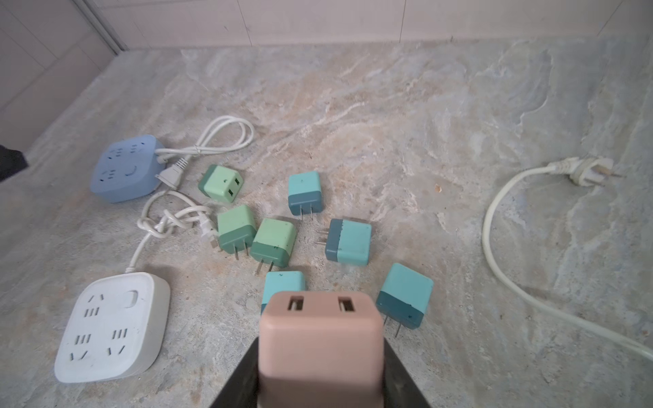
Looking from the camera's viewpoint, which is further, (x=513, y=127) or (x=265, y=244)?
(x=513, y=127)

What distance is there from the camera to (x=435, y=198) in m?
0.280

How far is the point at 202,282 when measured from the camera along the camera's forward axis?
27.9 centimetres

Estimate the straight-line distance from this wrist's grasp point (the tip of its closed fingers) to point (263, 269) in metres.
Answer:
0.191

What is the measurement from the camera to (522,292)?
0.204 m

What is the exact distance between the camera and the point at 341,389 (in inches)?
2.82

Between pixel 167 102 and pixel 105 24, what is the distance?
36.7cm

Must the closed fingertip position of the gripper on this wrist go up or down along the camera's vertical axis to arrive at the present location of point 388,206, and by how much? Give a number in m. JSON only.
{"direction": "up", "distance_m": 0.065}

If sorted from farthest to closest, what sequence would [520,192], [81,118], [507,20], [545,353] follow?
1. [81,118]
2. [507,20]
3. [520,192]
4. [545,353]

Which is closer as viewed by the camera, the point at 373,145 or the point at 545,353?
the point at 545,353

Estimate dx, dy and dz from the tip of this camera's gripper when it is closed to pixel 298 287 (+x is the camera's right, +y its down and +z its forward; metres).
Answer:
(-0.015, 0.015, 0.140)

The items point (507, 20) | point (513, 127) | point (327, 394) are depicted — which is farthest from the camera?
point (507, 20)

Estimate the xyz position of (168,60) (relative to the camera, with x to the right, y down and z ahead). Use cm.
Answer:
(-34.4, -35.3, 54.2)

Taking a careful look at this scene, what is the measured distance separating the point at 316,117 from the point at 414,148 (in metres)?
0.160

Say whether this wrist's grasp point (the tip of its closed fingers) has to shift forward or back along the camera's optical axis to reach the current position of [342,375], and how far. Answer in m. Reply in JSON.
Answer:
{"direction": "back", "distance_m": 0.023}

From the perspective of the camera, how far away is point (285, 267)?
0.891 ft

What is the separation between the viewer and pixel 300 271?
9.58 inches

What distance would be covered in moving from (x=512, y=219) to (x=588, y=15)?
15.27 inches

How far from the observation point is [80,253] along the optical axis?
0.328m

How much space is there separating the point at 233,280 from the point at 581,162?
40.6cm

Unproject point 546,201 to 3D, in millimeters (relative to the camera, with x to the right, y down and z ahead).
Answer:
(261, -20, 258)

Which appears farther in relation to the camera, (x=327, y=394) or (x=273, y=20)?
(x=273, y=20)

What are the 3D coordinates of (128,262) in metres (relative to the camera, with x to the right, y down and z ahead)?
(-0.250, 0.054, 0.308)

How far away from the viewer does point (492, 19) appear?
0.398 metres

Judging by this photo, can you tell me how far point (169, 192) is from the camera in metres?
0.344

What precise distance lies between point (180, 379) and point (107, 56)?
31.83 inches

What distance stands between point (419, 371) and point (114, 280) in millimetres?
338
